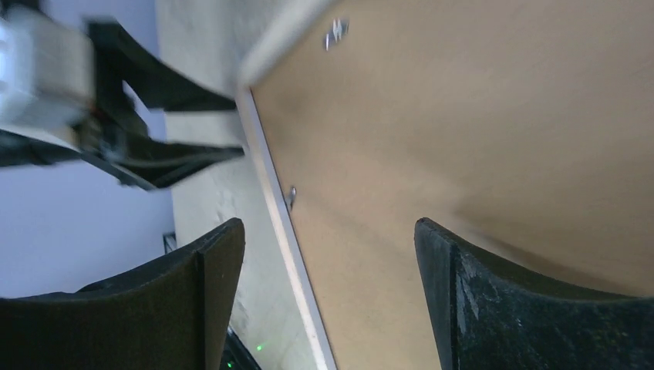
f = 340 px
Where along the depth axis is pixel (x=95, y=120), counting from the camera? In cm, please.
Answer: 20.4
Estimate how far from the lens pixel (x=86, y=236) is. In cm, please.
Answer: 52.6
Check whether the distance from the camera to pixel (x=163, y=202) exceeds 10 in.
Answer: Yes.
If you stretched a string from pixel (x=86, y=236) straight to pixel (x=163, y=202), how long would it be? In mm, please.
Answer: 123
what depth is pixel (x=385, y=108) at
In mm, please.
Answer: 185
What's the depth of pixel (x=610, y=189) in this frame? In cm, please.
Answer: 11.8
